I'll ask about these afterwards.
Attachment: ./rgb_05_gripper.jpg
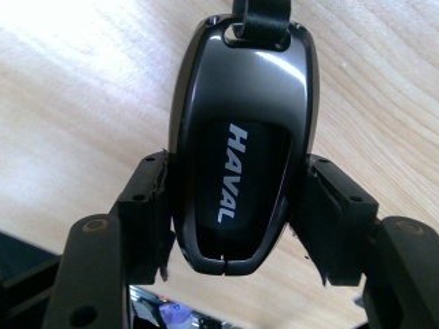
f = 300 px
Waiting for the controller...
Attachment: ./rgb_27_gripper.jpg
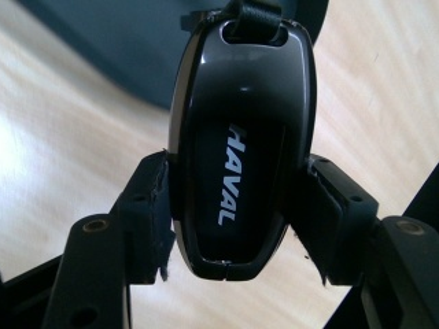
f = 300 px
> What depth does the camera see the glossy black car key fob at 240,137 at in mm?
76 millimeters.
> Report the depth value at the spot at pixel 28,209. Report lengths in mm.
164 millimeters.
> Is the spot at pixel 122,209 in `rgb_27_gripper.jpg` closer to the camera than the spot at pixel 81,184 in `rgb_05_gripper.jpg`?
Yes.
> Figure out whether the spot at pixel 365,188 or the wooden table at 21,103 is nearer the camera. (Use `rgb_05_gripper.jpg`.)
The wooden table at 21,103.
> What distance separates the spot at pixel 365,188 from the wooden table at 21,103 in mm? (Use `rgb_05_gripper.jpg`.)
189 millimeters.
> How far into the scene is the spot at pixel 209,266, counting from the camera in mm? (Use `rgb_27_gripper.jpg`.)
93 millimeters.
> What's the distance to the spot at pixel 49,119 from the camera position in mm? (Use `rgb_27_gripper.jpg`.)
158 millimeters.
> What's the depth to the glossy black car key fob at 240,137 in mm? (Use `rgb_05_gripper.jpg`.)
74 millimeters.
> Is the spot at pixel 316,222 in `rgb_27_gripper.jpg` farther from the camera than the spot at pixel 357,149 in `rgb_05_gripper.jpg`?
No.
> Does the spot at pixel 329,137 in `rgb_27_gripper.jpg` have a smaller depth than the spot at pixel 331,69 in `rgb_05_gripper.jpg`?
No.
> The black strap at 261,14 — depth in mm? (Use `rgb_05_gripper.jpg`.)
64 millimeters.
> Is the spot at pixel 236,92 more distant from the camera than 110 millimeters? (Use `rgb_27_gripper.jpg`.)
No.
